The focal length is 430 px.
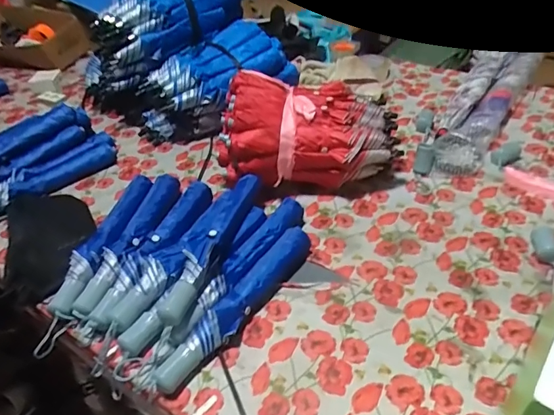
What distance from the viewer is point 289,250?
0.745 meters

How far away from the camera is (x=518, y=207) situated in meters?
0.841

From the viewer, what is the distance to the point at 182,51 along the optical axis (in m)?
1.061

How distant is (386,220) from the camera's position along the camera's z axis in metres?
0.836

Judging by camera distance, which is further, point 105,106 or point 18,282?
point 105,106

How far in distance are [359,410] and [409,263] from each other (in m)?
0.281

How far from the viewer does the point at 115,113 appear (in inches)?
48.38

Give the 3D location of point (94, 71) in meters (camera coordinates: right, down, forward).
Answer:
(-0.511, -0.380, 1.201)

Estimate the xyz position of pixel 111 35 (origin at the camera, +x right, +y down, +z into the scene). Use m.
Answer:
(-0.417, -0.432, 1.080)

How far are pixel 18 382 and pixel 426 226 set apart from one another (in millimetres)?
1225

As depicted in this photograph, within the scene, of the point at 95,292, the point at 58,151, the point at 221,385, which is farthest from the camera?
the point at 58,151

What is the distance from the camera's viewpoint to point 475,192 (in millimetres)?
875

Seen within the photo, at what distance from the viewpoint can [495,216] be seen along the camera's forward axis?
0.823 metres

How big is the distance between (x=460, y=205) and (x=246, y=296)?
47.3cm

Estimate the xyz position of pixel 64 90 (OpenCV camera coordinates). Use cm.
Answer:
(-67.6, -37.2, 136.3)

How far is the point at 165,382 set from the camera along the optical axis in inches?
22.74

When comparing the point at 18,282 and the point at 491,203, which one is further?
the point at 491,203

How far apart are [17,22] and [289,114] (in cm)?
155.9

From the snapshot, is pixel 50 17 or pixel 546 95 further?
pixel 50 17

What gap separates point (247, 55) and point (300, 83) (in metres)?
0.202

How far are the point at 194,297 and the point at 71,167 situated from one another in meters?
0.525

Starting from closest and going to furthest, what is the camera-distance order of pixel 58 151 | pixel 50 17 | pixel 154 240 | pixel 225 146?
1. pixel 154 240
2. pixel 225 146
3. pixel 58 151
4. pixel 50 17

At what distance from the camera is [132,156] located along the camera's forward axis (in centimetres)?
105.8
